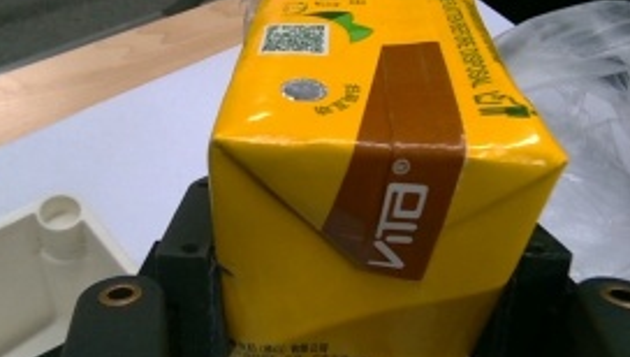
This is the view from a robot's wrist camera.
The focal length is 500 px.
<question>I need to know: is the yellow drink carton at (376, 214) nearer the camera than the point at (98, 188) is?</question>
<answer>yes</answer>
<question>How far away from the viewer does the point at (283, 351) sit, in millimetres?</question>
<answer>82mm</answer>
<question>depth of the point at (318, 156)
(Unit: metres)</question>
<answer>0.062m</answer>
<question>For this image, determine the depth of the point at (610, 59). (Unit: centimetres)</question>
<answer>41.9cm</answer>
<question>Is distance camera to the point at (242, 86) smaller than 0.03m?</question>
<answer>no</answer>
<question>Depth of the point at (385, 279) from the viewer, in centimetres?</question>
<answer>7.3cm</answer>
